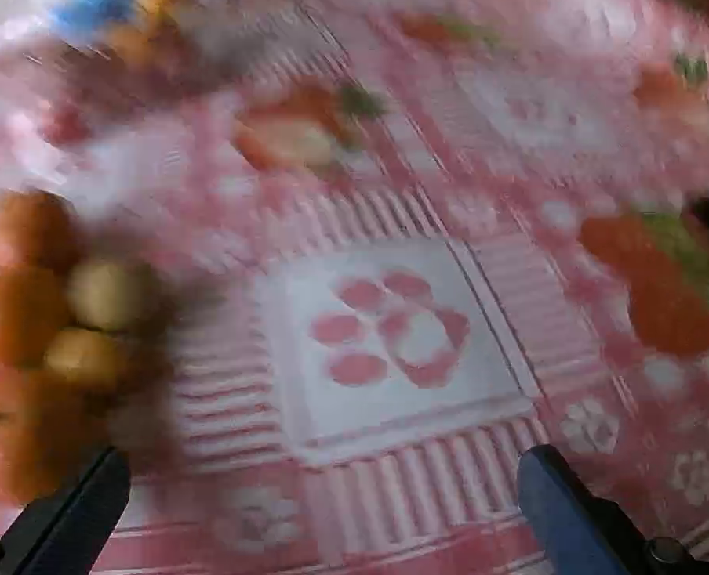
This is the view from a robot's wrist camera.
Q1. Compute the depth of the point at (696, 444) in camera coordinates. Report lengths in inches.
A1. 4.8

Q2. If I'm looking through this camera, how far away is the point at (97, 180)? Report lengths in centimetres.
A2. 19.9

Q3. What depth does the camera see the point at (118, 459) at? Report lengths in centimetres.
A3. 9.7

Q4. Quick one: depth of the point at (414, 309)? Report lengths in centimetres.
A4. 15.2

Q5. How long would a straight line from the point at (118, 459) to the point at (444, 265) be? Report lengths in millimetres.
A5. 119

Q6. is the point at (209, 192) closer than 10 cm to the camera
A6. No.

